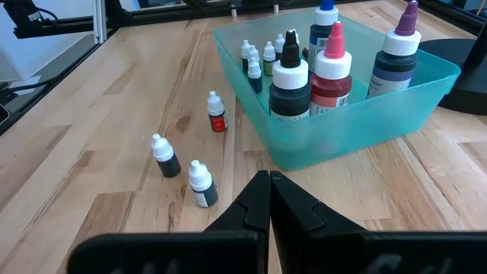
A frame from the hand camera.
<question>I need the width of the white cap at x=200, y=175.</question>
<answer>18 millimeters.</answer>
